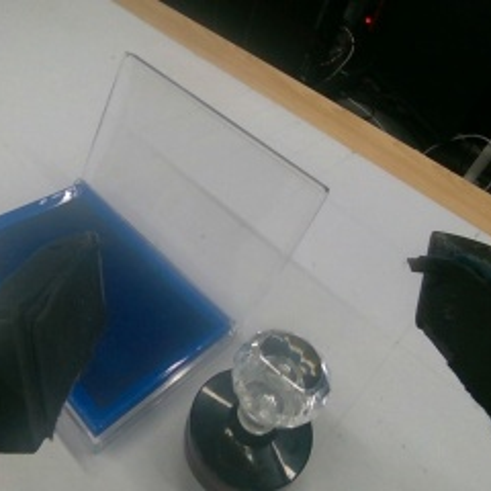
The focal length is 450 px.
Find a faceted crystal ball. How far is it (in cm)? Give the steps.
Location: (279, 369)
Endpoints: (272, 332), (288, 425)
Size in pixels = √((288 - 272)² + (425 - 332)²) = 94 px
True size ≈ 3.1 cm
Depth = focal length · true size / size in pixels = 450 · 3.1 / 94 = 14.8 cm
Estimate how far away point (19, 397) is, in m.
0.066
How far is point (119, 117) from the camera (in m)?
0.258
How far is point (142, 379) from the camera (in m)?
0.197
